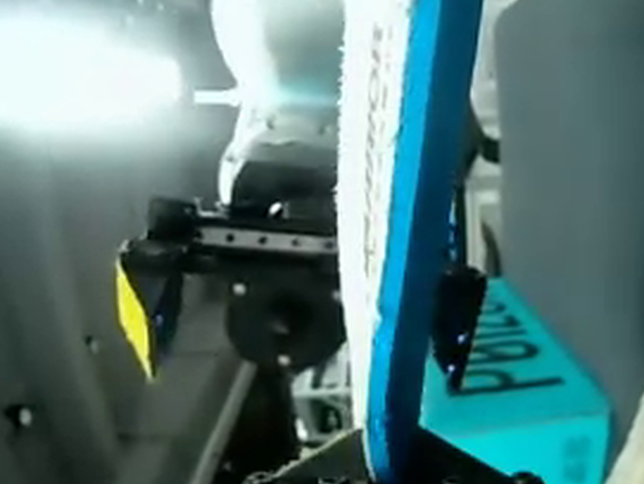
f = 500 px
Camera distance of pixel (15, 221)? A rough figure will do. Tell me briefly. The range from the camera to pixel (15, 221) is 2.7m.
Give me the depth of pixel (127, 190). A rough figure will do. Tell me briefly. The camera sees pixel (127, 190) at a depth of 4.0m.
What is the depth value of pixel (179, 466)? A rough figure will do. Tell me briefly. The depth at pixel (179, 466) is 3.5m.
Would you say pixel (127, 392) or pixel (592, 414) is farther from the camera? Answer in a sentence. Of pixel (127, 392) and pixel (592, 414), the more distant from the viewpoint is pixel (127, 392).
